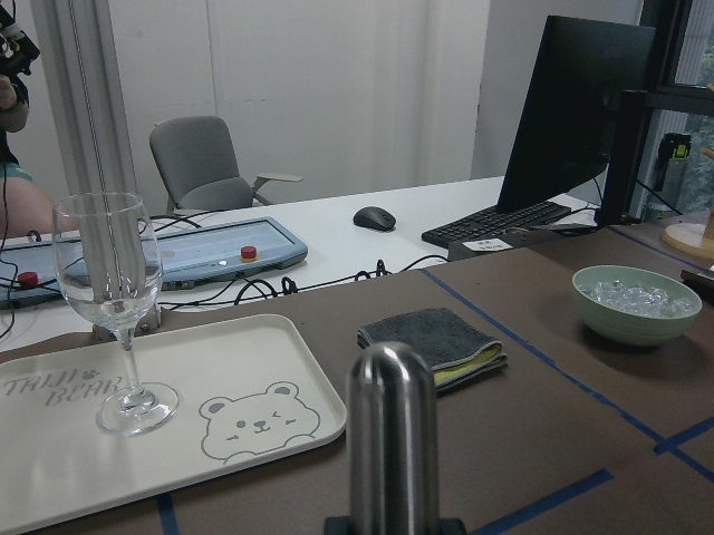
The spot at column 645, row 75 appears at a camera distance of 0.977 meters.
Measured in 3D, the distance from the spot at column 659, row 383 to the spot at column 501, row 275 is 0.267 meters.
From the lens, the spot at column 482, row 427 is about 0.460 meters away.
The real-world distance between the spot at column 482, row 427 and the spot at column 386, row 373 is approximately 0.356 meters.
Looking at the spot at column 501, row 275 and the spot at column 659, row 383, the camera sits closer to the spot at column 659, row 383.
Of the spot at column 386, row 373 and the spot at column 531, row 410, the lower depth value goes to the spot at column 386, row 373.
